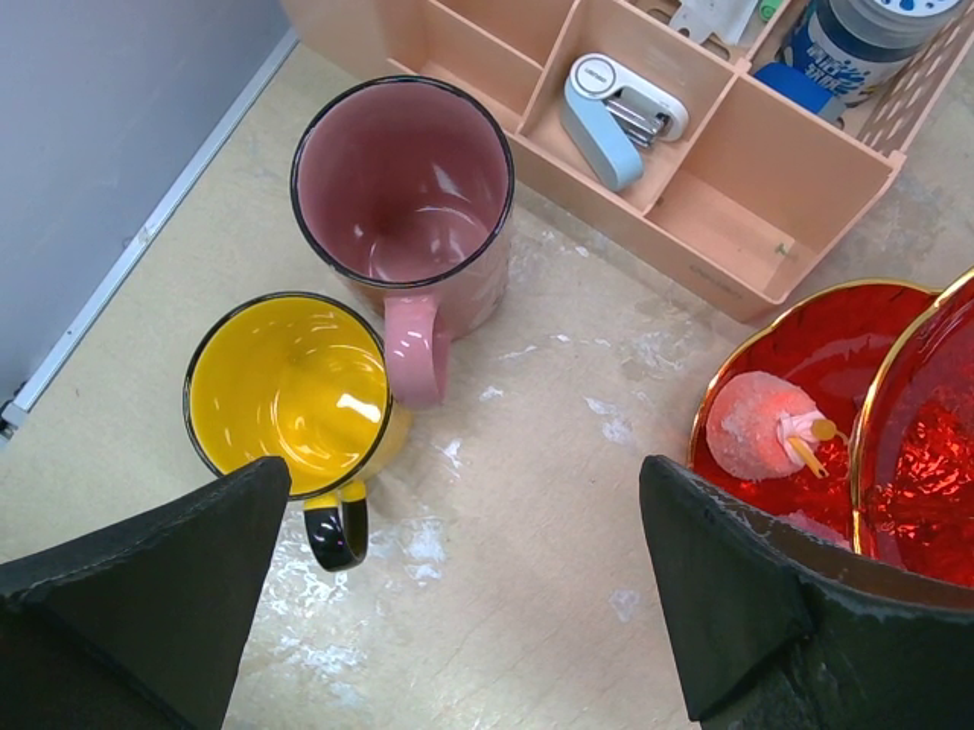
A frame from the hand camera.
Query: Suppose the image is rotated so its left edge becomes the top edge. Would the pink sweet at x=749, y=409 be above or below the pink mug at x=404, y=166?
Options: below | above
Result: below
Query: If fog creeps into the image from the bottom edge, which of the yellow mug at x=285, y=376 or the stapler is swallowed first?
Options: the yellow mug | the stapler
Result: the yellow mug
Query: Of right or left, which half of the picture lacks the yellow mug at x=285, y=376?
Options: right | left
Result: right
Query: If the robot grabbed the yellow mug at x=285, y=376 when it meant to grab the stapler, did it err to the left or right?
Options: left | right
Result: left
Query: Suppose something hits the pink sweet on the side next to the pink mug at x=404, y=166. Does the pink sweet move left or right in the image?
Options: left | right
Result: right
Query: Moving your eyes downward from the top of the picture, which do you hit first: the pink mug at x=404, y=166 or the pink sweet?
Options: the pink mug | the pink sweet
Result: the pink mug
